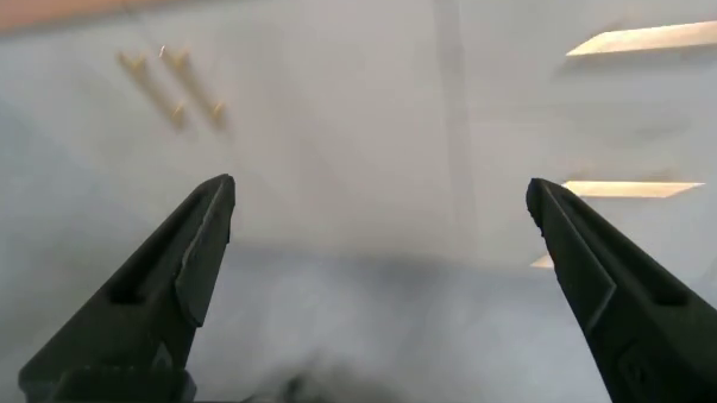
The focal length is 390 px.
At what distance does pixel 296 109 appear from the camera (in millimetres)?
558

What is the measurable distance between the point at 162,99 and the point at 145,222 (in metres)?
0.561

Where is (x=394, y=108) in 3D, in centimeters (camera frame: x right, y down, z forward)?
(4.8, -12.4, 51.9)

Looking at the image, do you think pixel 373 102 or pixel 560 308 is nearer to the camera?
pixel 373 102

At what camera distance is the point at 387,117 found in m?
0.534

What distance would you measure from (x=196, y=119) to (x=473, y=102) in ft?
1.390

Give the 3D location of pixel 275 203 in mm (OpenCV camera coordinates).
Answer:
(-170, 4, 801)

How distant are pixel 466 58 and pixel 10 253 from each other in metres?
0.921

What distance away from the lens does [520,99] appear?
46.5 cm

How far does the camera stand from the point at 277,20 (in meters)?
0.442

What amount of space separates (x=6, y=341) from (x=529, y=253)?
1.065 m

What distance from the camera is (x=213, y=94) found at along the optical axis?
56.4 centimetres

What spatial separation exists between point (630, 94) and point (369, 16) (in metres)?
0.301

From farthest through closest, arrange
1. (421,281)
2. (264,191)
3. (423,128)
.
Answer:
(421,281) → (264,191) → (423,128)

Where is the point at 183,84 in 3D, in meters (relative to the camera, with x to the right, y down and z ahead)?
(-0.253, -0.169, 0.559)

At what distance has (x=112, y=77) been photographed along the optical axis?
58.1 cm

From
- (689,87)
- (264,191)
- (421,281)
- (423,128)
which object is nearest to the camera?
(689,87)

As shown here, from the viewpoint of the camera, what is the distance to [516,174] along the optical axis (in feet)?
1.886

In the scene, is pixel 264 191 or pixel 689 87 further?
pixel 264 191

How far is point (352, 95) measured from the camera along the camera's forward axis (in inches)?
20.19

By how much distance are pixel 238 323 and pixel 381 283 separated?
399 mm

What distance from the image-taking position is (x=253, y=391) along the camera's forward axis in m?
0.932
